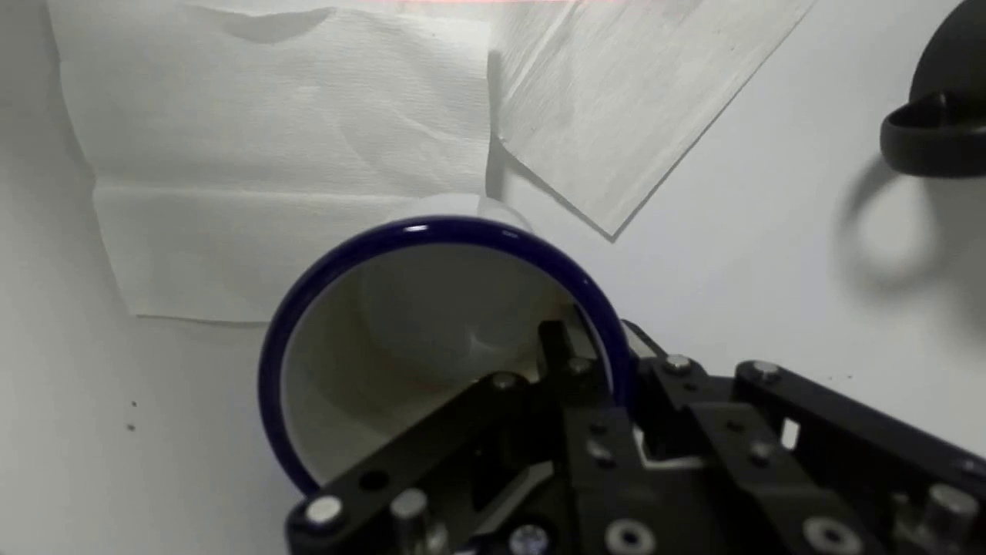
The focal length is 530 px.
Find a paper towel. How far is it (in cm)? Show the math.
Pixel: (293, 124)
Edges: (88, 161), (487, 161)
Size in pixels = 487 - 88 = 399 px
True size ≈ 19.4 cm
Distance = focal length × true size / size in pixels = 530 × 19.4 / 399 = 25.8 cm
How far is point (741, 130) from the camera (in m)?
0.250
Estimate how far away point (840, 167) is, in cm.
25.6
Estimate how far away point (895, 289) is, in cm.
28.1
